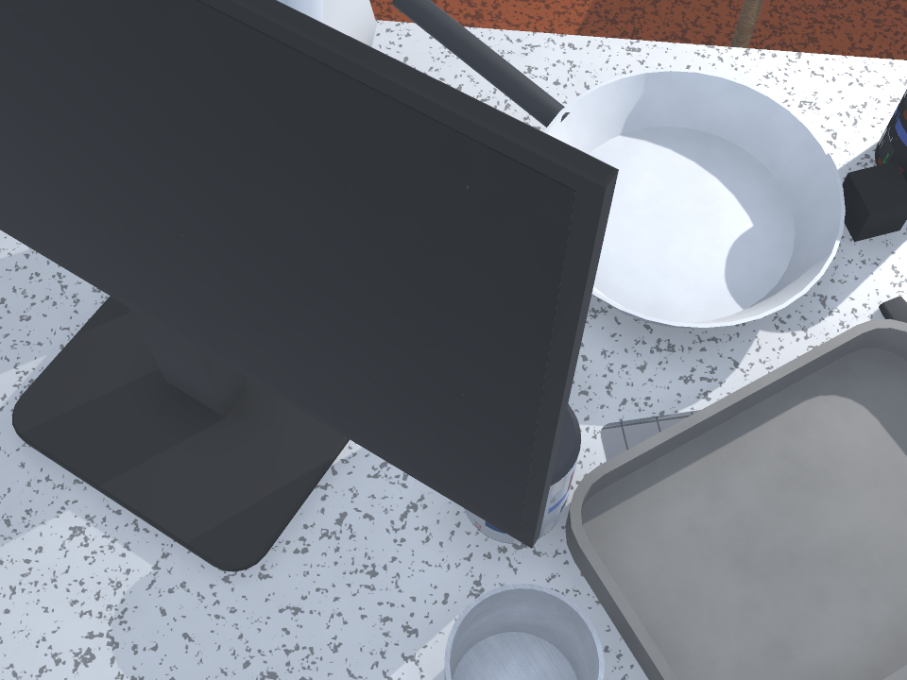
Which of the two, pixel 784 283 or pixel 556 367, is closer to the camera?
pixel 556 367

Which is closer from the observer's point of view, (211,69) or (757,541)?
(211,69)

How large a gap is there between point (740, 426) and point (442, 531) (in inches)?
9.00

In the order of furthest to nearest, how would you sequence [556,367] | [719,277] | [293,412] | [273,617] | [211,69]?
[719,277], [293,412], [273,617], [556,367], [211,69]

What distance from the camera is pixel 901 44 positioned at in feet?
6.924

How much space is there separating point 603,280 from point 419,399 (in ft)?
1.211

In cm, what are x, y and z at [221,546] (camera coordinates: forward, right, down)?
(78.4, -15.8, 14.0)

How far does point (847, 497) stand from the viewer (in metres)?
0.809

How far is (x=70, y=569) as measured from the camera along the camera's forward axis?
30.98 inches

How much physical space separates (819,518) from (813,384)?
4.07 inches

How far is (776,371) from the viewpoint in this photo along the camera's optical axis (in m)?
0.819

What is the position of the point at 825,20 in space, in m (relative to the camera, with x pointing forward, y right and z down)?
(2.138, 0.689, -0.593)

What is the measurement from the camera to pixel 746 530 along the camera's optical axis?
798mm

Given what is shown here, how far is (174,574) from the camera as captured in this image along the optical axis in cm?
78.5

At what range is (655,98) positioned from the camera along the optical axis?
3.105ft

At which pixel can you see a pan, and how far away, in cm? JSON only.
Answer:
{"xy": [686, 185], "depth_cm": 93.2}

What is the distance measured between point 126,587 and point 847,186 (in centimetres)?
61.5

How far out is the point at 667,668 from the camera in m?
0.722
